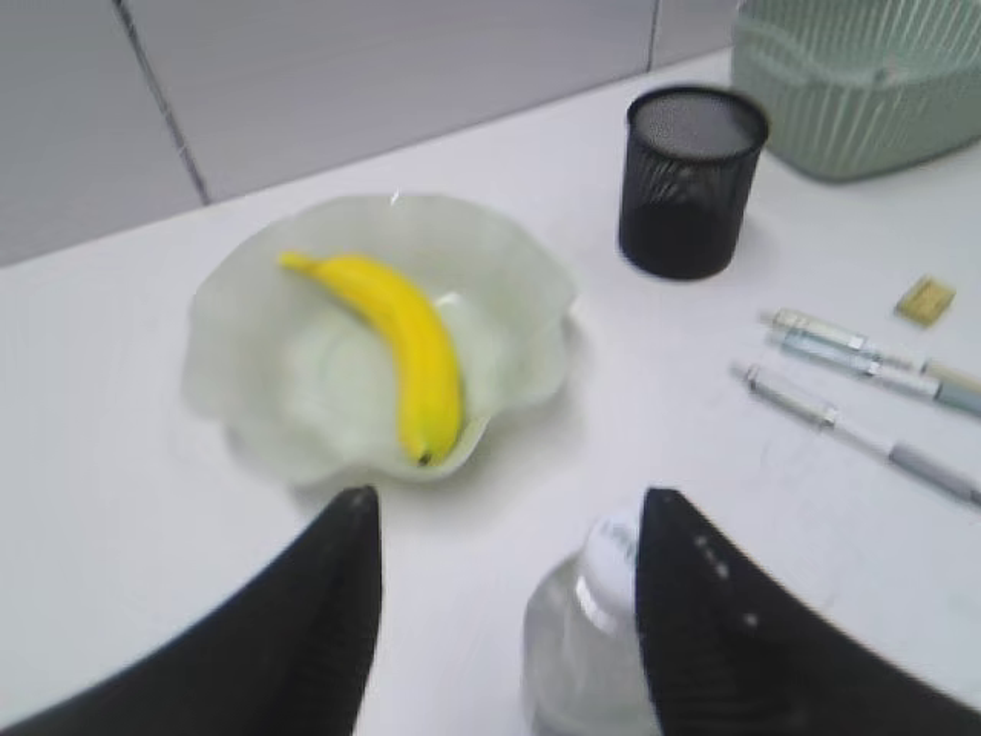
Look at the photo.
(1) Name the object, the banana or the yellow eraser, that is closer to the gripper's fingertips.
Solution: banana
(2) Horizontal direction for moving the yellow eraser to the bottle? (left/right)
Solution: left
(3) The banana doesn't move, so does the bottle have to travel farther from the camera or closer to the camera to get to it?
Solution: farther
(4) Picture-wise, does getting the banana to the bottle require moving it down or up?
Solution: down
